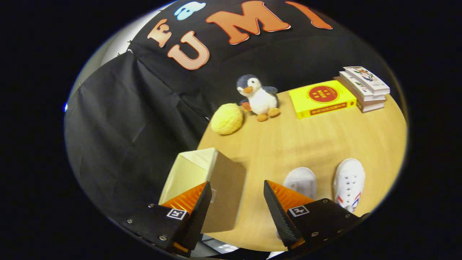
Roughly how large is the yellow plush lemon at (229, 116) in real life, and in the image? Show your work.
Actual span ≈ 17.1 cm
Edges: (211, 129), (240, 109)
Apparent span = sqrt((240 - 211)^2 + (129 - 109)^2) = 35 px
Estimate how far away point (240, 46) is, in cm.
47.2
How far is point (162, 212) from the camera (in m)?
0.058
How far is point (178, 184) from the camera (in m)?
0.347
